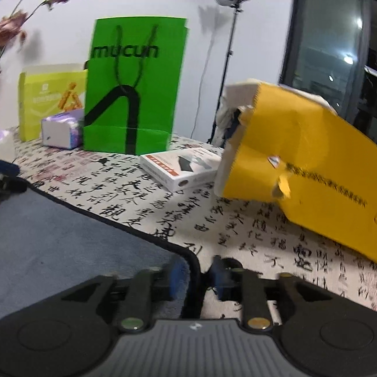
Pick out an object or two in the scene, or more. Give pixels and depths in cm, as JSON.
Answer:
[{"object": "towel", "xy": [51, 246], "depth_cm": 16.0}, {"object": "yellow paper bag", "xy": [321, 174], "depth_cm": 16.3}]

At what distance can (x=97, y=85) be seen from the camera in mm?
348

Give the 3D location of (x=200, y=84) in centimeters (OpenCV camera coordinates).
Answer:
(8.8, -82.8, 156.5)

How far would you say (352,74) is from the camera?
1.186 m

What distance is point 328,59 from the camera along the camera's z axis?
1.283 metres

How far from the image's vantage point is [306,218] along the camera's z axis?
18.4 centimetres

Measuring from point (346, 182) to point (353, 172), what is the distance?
0.013 meters

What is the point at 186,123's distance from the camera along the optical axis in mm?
1637

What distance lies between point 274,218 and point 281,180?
0.129 meters

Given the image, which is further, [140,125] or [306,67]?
[306,67]

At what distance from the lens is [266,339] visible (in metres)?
0.044

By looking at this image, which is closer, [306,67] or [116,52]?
[116,52]

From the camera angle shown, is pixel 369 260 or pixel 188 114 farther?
pixel 188 114

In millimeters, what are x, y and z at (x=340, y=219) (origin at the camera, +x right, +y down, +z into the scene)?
(157, 28, 181)

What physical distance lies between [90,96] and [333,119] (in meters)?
0.395

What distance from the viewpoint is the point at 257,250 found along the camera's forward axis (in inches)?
8.28

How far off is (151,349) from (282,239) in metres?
0.228

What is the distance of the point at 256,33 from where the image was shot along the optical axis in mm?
1295
